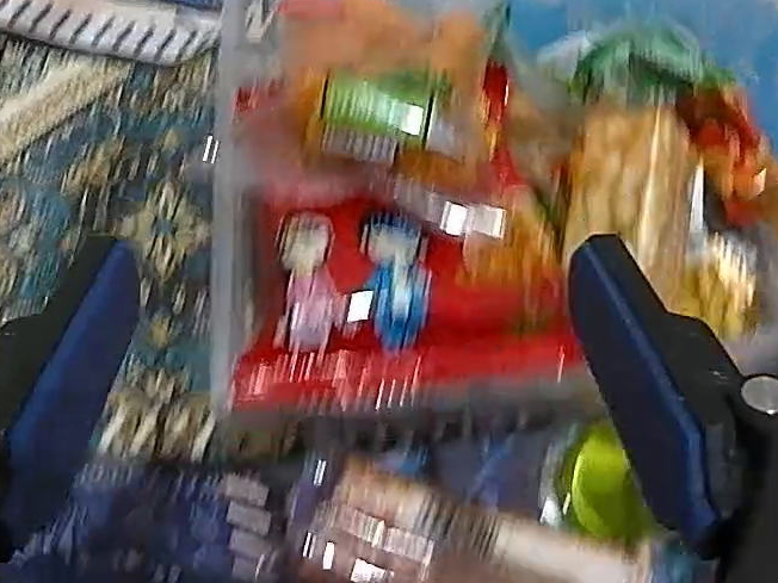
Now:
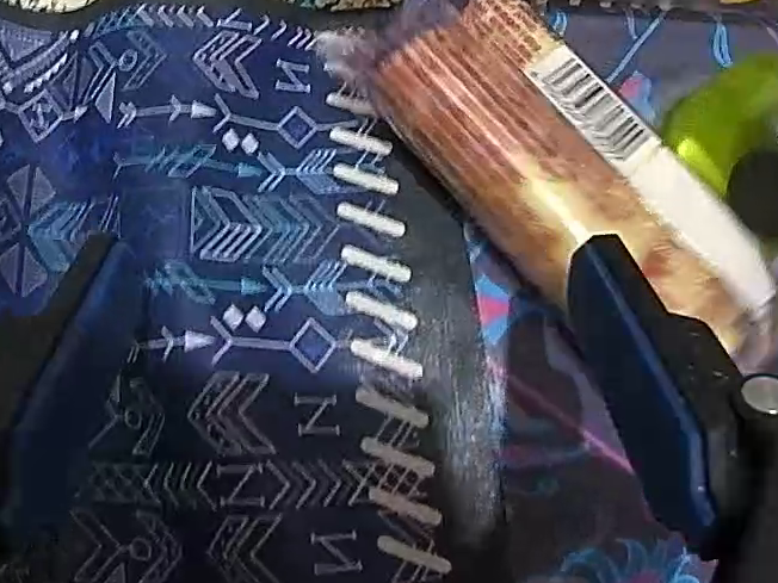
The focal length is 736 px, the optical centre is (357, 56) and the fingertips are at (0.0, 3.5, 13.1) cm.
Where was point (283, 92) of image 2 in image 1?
[195, 536]
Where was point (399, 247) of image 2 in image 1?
out of view
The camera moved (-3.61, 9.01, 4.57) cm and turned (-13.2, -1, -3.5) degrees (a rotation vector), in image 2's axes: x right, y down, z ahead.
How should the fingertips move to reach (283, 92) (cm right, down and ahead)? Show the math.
Match in image 1: (195, 536)
Lens distortion: too large to triangulate
Depth: about 17.2 cm
Right of the camera = (x - centre x) * depth / focal length = (283 - 357) * 17.2 / 736 = -1.7 cm
Down from the camera = (y - centre y) * depth / focal length = (92 - 56) * 17.2 / 736 = 0.8 cm
From the fingertips = (right, down, depth) - fingertips = (-1.7, 0.8, 17.2) - (0.0, 3.5, 13.1) = (-1.7, -2.7, 4.1) cm
Between the fingers? no
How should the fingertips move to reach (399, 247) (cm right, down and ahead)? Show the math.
Match in image 1: out of view, so can't triangulate
Depth: about 14.9 cm
Right of the camera = (x - centre x) * depth / focal length = (399 - 357) * 14.9 / 736 = 0.9 cm
Down from the camera = (y - centre y) * depth / focal length = (247 - 56) * 14.9 / 736 = 3.9 cm
From the fingertips = (right, down, depth) - fingertips = (0.9, 3.9, 14.9) - (0.0, 3.5, 13.1) = (0.9, 0.4, 1.8) cm
Between the fingers? no
